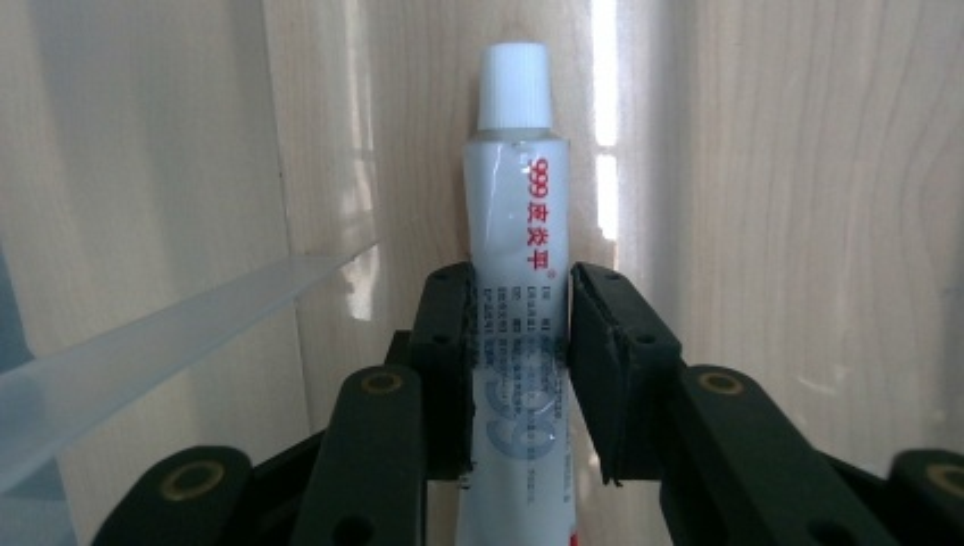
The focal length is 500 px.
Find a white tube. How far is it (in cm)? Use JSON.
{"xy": [517, 510], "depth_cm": 9.4}
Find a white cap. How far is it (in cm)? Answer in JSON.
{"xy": [512, 94], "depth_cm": 8.6}
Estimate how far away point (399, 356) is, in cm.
8.5
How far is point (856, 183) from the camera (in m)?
0.116
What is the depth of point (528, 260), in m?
0.090
